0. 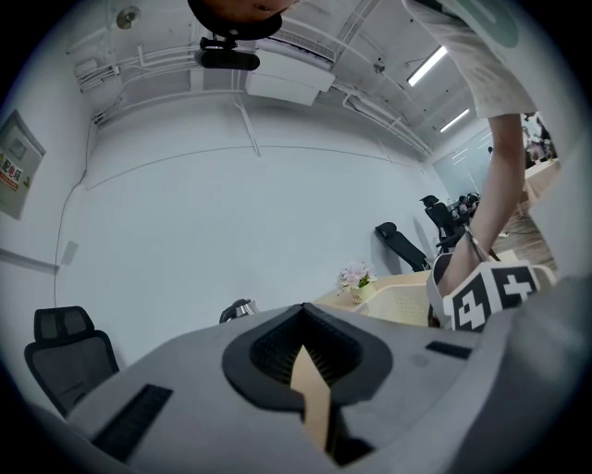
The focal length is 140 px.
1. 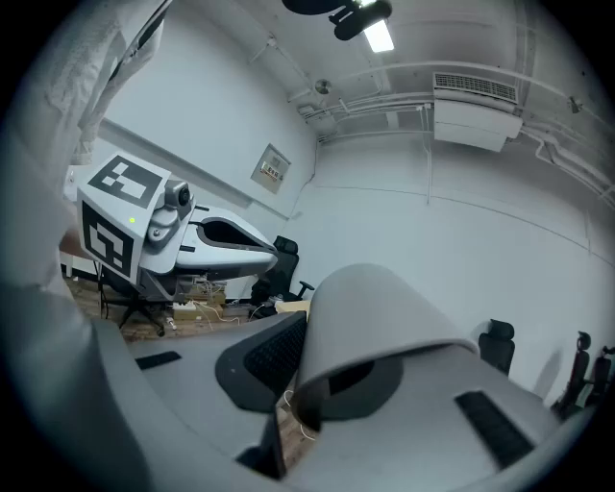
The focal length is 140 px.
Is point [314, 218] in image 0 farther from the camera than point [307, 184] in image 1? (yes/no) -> no
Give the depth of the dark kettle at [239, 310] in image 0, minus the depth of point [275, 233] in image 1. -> -150.9 cm
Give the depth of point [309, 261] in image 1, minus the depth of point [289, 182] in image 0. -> 76.8 cm
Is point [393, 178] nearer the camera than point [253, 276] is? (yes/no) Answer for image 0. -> no
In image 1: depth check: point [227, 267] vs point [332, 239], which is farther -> point [332, 239]
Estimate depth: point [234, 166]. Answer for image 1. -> ~134.4 cm
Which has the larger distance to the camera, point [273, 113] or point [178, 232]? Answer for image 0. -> point [273, 113]
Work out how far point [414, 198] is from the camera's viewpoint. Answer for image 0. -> ~201.9 cm
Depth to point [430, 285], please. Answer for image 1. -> ~103.5 cm
